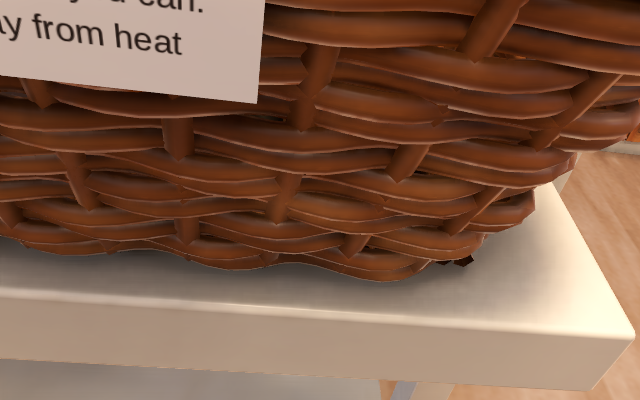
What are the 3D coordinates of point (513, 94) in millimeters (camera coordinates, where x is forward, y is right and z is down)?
(127, 45, -24)

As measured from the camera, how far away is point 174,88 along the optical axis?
0.352 feet

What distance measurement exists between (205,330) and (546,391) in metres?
1.184

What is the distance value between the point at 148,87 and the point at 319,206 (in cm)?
7.0

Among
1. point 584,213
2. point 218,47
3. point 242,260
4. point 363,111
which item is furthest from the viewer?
point 584,213

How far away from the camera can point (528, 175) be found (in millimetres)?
152

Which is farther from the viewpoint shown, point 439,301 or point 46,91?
point 439,301

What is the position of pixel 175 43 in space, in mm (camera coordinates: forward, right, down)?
(101, -27, -29)

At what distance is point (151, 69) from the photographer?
105 mm

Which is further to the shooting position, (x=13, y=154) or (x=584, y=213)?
(x=584, y=213)

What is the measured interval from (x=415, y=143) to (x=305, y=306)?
0.252 ft

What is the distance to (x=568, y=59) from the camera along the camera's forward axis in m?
0.119

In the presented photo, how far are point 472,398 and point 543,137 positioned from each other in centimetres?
112.4

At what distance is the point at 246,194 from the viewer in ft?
0.514

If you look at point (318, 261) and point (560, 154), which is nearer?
point (560, 154)

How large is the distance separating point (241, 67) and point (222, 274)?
10.6 centimetres

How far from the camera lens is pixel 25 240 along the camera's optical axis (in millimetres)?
178

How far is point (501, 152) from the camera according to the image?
0.475 feet

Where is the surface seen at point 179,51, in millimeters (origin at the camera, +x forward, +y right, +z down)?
(102, -26, -28)

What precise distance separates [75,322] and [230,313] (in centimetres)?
5.3

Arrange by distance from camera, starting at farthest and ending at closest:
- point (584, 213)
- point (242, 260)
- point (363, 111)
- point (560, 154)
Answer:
1. point (584, 213)
2. point (242, 260)
3. point (560, 154)
4. point (363, 111)

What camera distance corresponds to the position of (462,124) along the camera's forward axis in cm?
14.0

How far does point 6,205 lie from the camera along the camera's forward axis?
0.556ft
